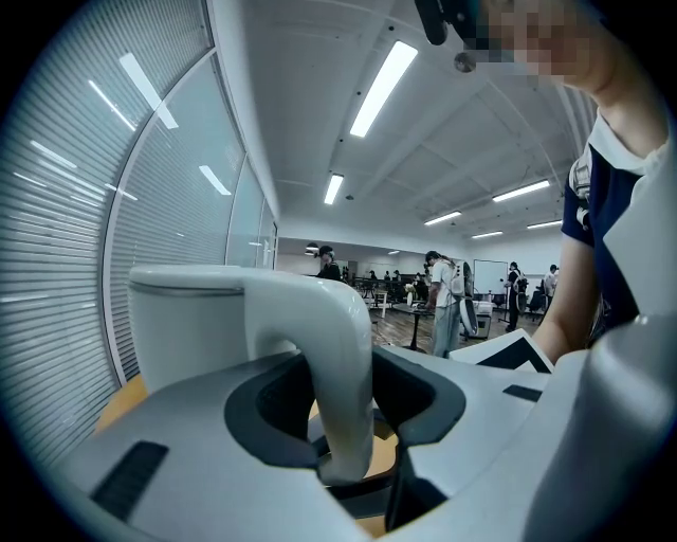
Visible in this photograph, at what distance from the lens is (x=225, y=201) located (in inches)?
43.74

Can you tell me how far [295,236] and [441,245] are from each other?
513.7cm

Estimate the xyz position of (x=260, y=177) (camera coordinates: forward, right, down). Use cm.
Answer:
(190.4, -109.7, -129.9)

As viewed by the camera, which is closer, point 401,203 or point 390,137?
point 390,137

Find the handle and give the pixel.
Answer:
[340, 350]

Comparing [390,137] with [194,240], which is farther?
[390,137]

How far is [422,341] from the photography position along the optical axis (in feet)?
8.45

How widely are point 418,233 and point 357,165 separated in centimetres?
320.9

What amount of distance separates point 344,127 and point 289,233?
2919 mm

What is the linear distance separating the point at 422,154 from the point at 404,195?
159.6cm

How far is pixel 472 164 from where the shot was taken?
2377 millimetres

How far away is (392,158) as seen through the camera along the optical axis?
2782mm

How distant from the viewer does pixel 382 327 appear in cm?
333.8

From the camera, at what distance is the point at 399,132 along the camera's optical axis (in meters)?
2.13

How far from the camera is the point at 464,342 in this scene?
2404 mm

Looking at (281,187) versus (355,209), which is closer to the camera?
(281,187)

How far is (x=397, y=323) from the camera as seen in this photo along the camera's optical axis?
362.9 centimetres

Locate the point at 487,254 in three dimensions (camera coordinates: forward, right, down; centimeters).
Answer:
(539.4, 630.3, -68.8)
